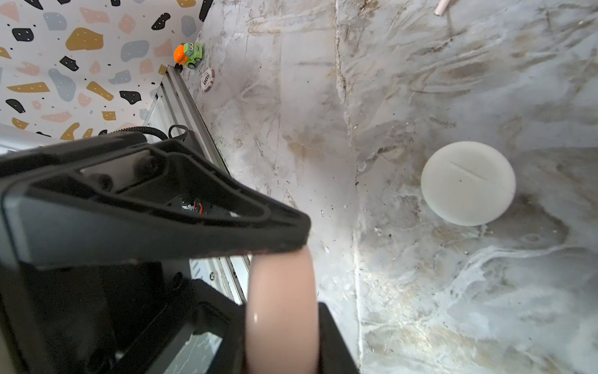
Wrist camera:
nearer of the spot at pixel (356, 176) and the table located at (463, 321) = table located at (463, 321)
